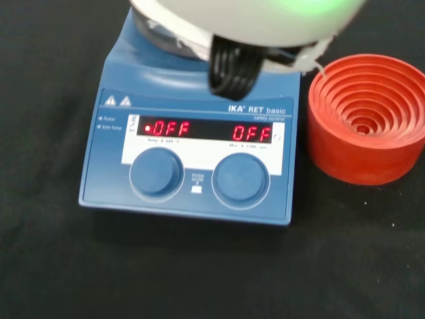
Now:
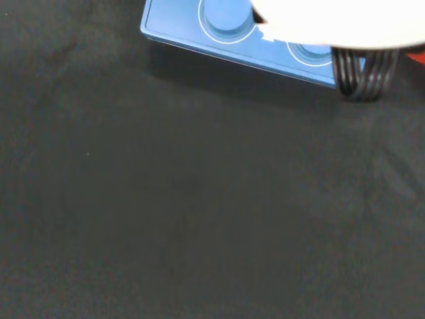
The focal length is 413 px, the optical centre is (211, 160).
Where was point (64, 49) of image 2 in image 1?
[13, 231]
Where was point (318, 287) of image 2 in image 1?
out of view
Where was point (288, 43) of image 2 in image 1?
[215, 192]
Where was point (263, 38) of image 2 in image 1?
[192, 191]
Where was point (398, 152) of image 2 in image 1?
[345, 280]
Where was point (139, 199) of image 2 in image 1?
out of view
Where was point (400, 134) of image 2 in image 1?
[344, 260]
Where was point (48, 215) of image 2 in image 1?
out of view
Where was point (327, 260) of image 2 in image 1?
out of view
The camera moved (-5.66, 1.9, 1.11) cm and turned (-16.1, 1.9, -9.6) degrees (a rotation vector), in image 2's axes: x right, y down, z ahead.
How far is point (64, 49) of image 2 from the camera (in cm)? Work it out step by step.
In image 1: (13, 231)
Lens distortion: small
With the camera's turn undone = (13, 231) rotated by (16.1, -1.9, 9.6) degrees = (-4, 79)
Parallax in x = -4 - 64 = -68 px
Pixels from centre = -4 - 211 = -215 px
Depth = (focal length * move right - pixels from centre * move ahead) / parallax = (413 * (-5.66) - (-215) * 1.11) / (-68) = (-2337.58 - (-238.65)) / (-68) = -2098.93 / (-68) = 30.9 cm
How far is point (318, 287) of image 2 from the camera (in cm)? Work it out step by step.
In image 1: out of view, so can't triangulate
Estimated depth ≈ 26.5 cm
